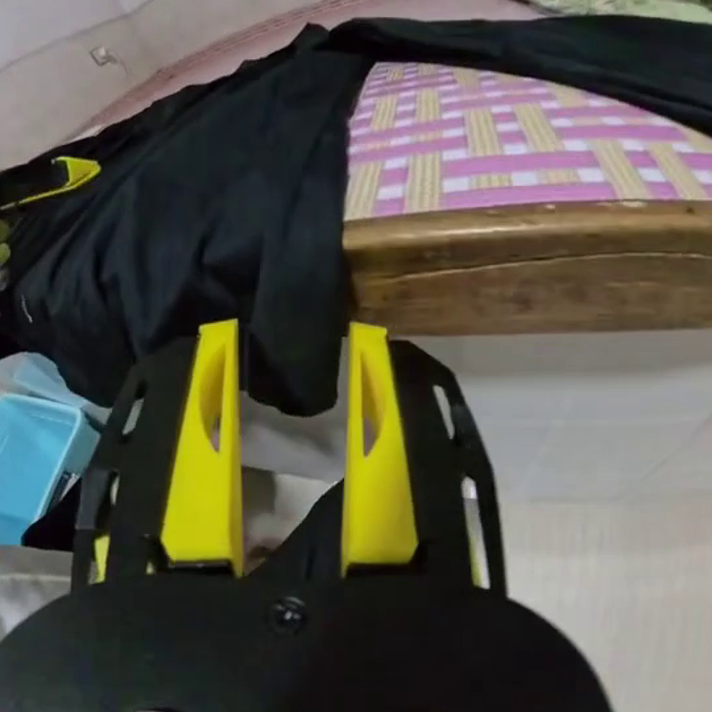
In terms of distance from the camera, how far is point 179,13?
1.355 m

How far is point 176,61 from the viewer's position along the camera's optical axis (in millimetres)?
1611

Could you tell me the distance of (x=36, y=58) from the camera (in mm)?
963

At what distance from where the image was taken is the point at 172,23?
140.1 cm

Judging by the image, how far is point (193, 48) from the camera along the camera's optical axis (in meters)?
1.542

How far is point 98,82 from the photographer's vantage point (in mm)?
1321

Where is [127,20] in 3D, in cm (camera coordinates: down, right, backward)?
(-198.7, -128.6, -132.9)

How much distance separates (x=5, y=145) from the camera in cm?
98.8

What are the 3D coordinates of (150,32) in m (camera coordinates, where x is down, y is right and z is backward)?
(-1.923, -1.154, -1.435)

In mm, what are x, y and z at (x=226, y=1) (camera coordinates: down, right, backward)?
(-1880, -620, -1317)

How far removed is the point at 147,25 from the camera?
139.6cm

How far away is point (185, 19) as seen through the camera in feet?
4.546
